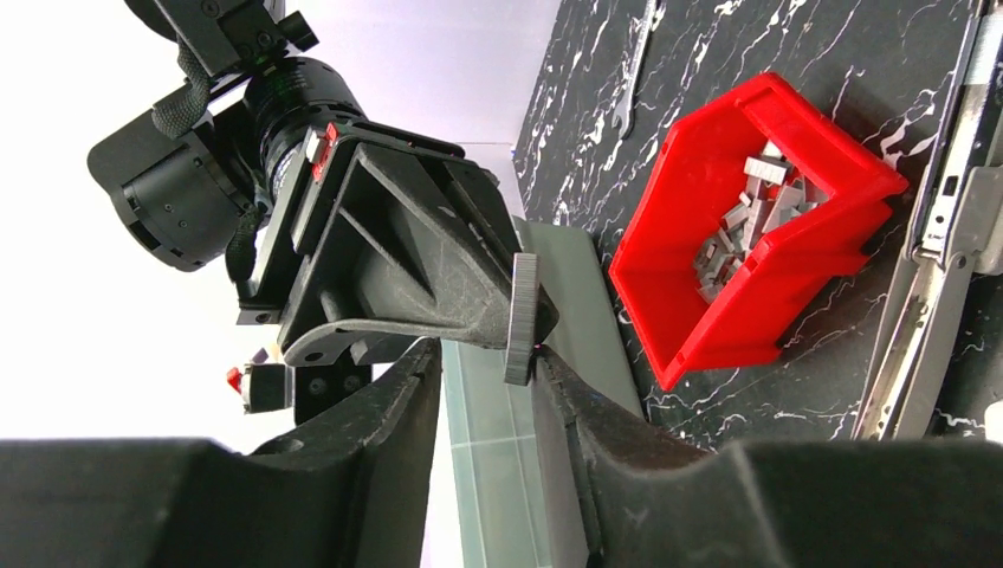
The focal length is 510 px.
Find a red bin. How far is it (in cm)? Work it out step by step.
Position in the image: (698, 336)
Edge pixels: (638, 334), (834, 124)
Apparent span = sqrt((834 - 638)^2 + (334 - 124)^2) = 287 px
Actual span: about 18.1 cm
Distance from the camera = focal length * actual span / apparent span = 510 * 18.1 / 287 = 32.2 cm
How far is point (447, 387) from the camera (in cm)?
49.9
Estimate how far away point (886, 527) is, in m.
0.030
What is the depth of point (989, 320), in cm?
23.4
